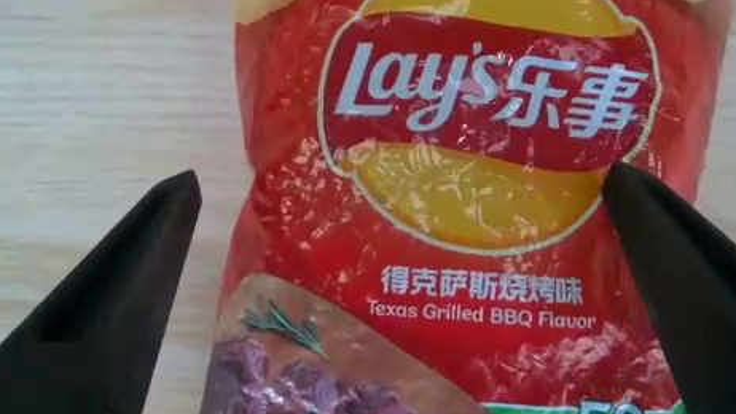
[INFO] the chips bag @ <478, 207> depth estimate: 12 centimetres.
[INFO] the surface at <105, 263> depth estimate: 9 centimetres.
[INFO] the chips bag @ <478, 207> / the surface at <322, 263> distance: 4 centimetres.
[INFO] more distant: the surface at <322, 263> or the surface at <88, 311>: The surface at <322, 263>.
